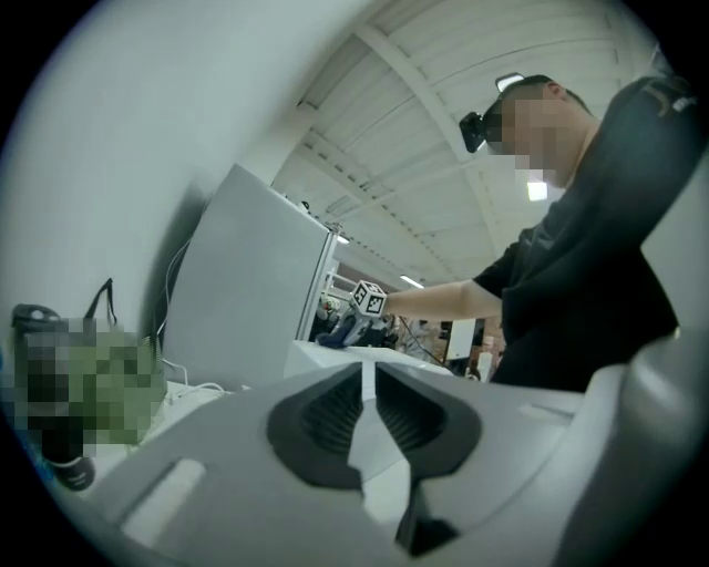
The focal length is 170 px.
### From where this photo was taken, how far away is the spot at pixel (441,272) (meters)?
About 4.207m

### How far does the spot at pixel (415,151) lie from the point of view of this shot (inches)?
About 58.7in

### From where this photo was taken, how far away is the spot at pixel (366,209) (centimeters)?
About 244.9cm

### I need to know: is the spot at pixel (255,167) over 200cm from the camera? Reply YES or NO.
NO

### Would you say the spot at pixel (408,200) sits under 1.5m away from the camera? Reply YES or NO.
NO

